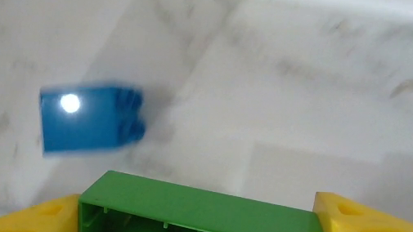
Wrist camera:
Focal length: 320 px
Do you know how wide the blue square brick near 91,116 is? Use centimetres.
Just about 3.0 centimetres.
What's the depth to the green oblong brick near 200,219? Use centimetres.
That's 8.1 centimetres.
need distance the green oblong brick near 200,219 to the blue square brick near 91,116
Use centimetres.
I'd say 8.6 centimetres.
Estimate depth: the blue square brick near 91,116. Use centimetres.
I'd say 14.9 centimetres.
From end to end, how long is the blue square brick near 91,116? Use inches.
That's around 1.9 inches.
